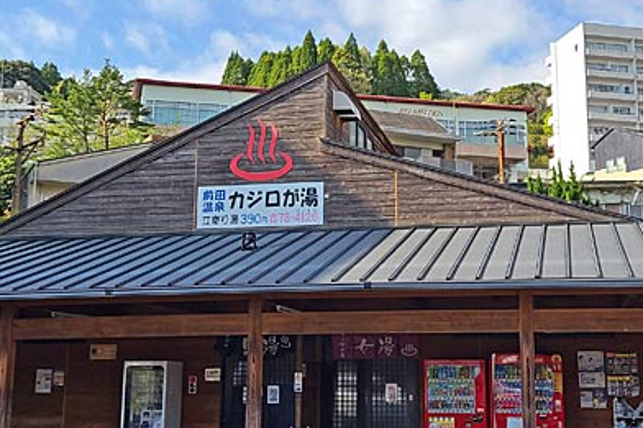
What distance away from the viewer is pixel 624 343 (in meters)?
13.7

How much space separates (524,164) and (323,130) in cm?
4082

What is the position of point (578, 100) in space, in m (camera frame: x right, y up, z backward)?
(20.34, 8.96, -68.22)

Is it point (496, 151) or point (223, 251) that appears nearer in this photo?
point (223, 251)

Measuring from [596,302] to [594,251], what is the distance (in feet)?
7.32

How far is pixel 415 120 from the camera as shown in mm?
46966

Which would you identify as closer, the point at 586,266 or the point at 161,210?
the point at 586,266

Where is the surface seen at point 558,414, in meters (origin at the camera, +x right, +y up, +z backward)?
(3.63, -3.07, -13.38)

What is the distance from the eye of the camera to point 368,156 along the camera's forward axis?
49.8 feet

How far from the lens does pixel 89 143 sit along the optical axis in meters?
46.9

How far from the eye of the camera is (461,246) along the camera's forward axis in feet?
42.0

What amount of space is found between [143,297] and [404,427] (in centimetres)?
494

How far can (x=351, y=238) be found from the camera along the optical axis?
46.3ft

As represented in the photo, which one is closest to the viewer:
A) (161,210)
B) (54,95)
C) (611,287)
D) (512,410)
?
(611,287)

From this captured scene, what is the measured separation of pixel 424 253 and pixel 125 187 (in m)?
6.27

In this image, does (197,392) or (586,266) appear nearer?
(586,266)

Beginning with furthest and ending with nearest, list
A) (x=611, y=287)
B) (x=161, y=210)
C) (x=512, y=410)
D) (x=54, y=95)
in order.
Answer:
(x=54, y=95) → (x=161, y=210) → (x=512, y=410) → (x=611, y=287)

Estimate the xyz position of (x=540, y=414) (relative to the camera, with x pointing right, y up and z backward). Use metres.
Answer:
(3.37, -3.08, -13.47)

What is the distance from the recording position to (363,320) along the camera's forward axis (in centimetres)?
1169

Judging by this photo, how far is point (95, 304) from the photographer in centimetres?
1423

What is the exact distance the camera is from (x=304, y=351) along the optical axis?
14.8 metres

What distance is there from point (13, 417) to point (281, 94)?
24.5ft

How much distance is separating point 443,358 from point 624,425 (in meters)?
3.00
